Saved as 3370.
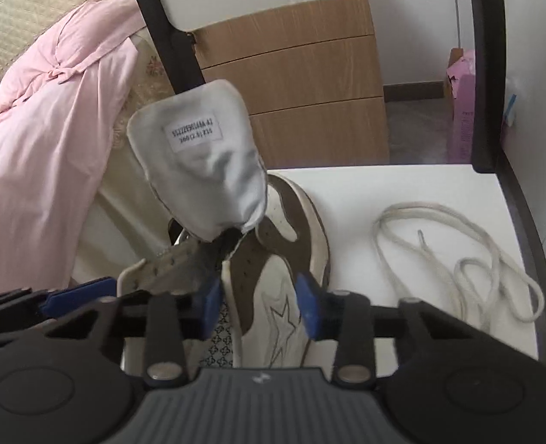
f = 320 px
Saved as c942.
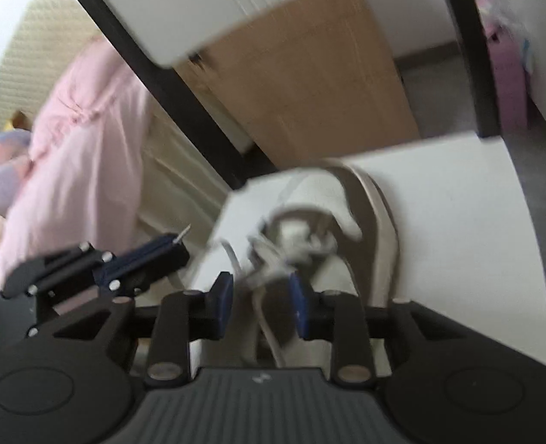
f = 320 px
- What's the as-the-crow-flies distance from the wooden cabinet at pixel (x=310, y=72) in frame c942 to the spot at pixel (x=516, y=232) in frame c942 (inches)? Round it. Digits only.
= 22
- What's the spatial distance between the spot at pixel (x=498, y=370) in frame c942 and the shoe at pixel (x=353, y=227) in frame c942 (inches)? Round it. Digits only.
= 7
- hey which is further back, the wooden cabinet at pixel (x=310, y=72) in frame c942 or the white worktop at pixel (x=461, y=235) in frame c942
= wooden cabinet
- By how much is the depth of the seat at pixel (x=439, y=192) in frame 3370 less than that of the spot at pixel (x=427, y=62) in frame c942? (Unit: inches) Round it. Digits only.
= 26
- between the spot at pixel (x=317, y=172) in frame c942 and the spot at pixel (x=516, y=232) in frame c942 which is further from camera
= spot at pixel (x=317, y=172) in frame c942
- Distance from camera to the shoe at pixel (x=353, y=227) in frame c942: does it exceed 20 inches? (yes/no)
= No.
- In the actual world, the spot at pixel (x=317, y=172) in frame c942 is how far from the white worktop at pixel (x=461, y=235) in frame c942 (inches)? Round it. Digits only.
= 5
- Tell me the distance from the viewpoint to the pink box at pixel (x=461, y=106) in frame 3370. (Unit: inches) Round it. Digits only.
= 24
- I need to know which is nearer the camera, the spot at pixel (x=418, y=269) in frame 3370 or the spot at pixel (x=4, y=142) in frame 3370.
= spot at pixel (x=418, y=269) in frame 3370
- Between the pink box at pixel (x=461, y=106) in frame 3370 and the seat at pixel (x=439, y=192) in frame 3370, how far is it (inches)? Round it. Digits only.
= 19
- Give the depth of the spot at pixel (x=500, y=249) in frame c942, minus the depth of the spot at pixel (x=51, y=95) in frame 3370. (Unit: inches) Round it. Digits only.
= -10
